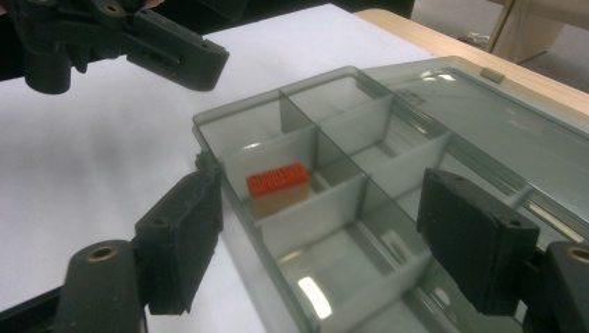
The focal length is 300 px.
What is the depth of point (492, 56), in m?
0.38
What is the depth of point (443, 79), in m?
0.29
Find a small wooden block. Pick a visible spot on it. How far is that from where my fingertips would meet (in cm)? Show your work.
Where the fingertips would meet: at (318, 184), depth: about 11.2 cm
Small wooden block: at (278, 186), depth: about 17.5 cm
Ahead = object depth - fingertip depth = 17.5 - 11.2 = 6.3 cm
Right of the fingertips: about -1.8 cm
Down from the fingertips: about 0.5 cm
Distance = sqrt(ahead^2 + right^2 + down^2) = sqrt(6.3^2 + (-1.8)^2 + 0.5^2) = 6.6 cm
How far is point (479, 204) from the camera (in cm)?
7.1
